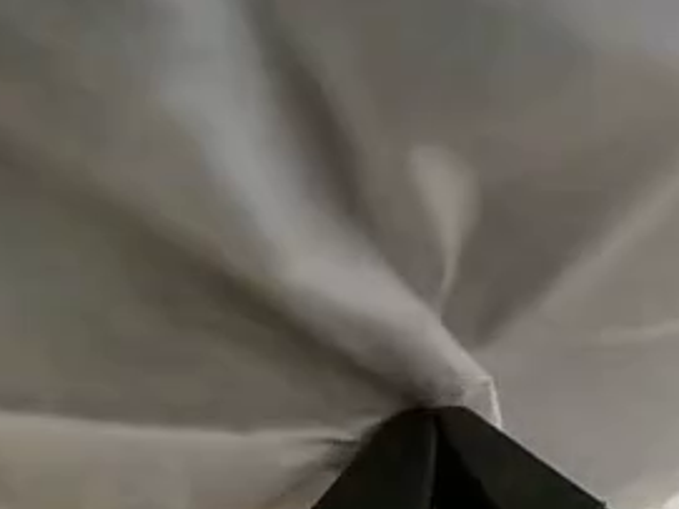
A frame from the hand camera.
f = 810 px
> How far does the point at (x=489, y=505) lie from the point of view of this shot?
74 millimeters
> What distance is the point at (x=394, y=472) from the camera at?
81 millimeters
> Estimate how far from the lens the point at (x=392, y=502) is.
74 millimeters
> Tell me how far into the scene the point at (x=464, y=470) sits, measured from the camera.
82 millimeters
